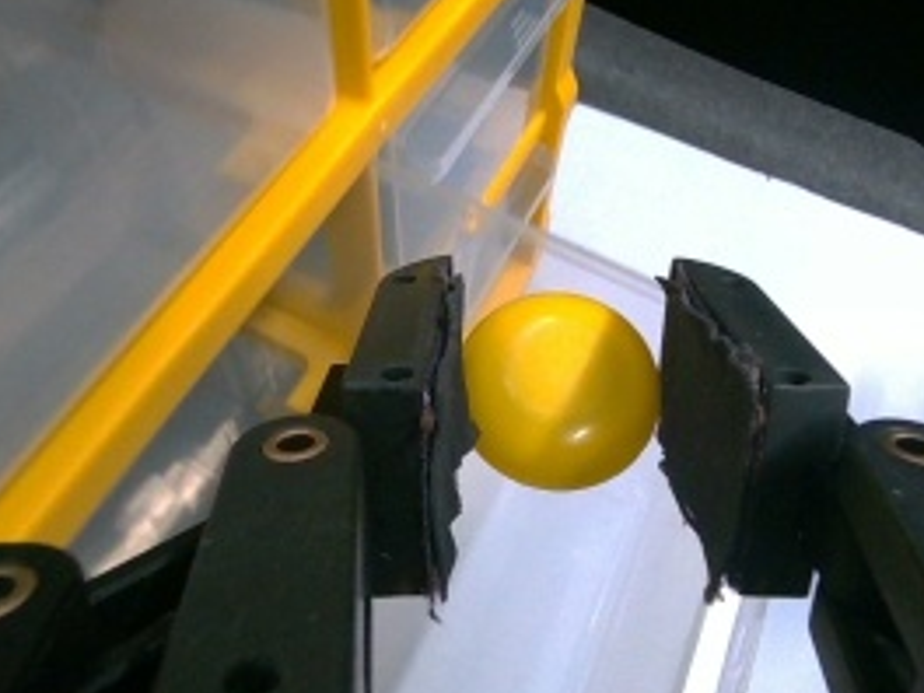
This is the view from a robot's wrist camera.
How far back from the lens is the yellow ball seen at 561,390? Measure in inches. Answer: approx. 3.5 in
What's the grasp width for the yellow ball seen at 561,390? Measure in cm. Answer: approx. 2.4 cm
